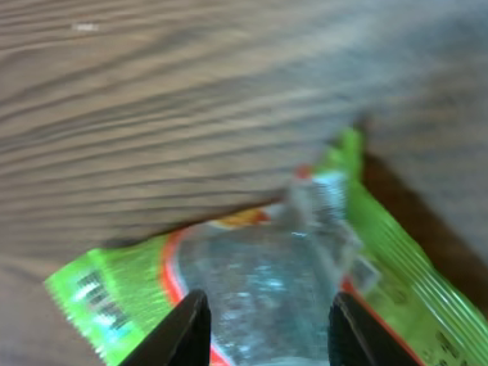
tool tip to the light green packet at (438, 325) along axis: 41 millimetres
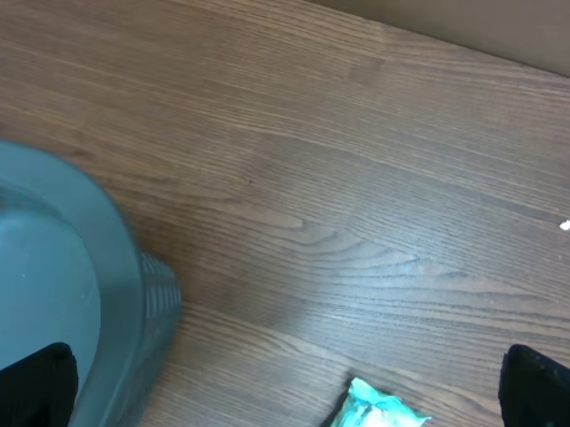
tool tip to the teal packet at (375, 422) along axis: 192 millimetres
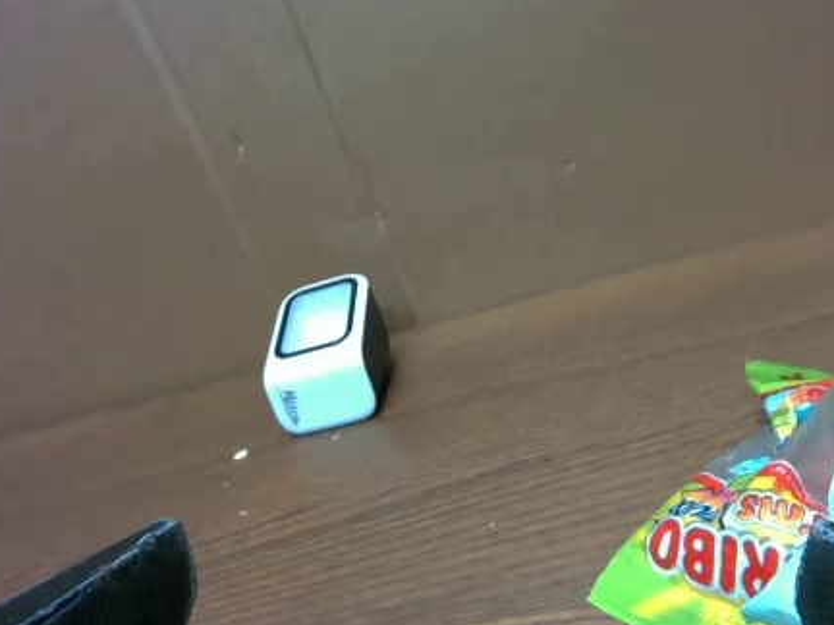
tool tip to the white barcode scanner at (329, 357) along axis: 377 millimetres
